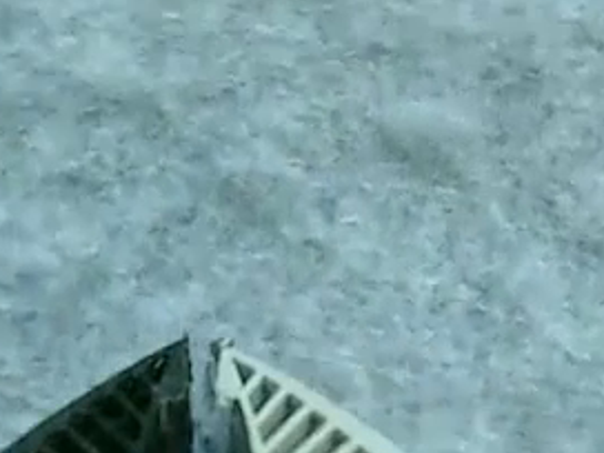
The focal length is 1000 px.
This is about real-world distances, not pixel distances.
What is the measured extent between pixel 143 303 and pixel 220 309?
0.011 meters

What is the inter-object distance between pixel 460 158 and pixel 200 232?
39 mm

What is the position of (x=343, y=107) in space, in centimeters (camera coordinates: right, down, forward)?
(0.6, -1.8, 14.9)

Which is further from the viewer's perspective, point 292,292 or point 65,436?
point 292,292

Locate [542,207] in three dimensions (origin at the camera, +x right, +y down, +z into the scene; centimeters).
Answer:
(3.5, -0.3, 14.6)

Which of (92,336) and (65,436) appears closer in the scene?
(65,436)

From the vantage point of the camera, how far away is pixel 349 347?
142 mm

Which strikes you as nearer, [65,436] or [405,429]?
[65,436]

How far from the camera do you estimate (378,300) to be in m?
0.143

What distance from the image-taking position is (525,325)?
143 mm

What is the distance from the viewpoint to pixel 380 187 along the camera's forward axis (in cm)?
14.6

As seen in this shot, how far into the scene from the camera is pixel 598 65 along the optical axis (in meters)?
0.151

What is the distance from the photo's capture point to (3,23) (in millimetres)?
150

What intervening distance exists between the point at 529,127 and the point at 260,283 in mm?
45

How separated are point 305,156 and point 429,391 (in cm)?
3.8

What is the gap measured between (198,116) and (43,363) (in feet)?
0.138

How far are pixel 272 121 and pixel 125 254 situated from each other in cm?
2.9

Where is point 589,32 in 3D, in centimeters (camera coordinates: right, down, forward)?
(4.3, -2.9, 15.2)

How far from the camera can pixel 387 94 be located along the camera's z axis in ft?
0.489

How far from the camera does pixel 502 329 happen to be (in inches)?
5.62

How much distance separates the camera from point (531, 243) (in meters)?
0.145
